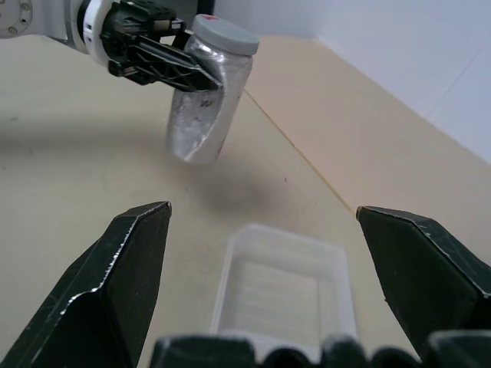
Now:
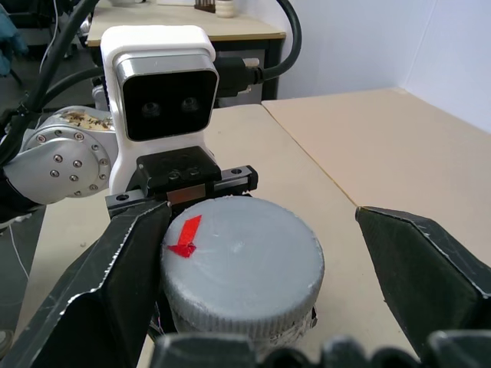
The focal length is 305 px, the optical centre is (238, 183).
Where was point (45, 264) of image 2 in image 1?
out of view
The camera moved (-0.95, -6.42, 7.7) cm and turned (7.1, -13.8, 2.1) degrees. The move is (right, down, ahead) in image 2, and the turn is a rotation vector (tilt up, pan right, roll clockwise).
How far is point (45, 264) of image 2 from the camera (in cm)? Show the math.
Match in image 1: out of view, so can't triangulate
Estimated depth ≈ 31.1 cm
